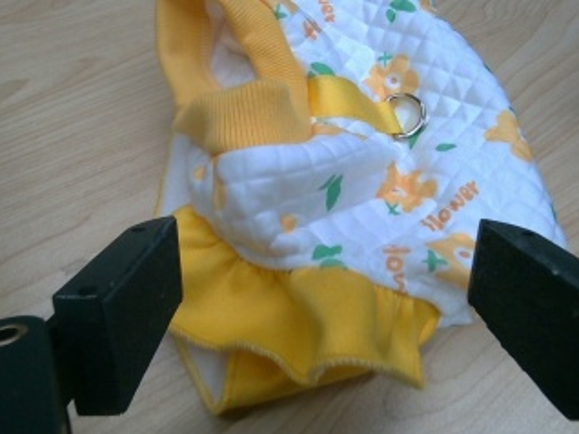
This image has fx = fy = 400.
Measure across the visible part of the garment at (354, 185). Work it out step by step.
Actual size ~ 15.6 cm
Edge pixels: (157, 210), (533, 163)
Size in pixels = sqrt((533 - 157)**2 + (210 - 163)**2) = 379 px
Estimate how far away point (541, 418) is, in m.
0.142
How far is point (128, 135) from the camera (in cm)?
18.8
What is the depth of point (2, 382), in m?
0.053
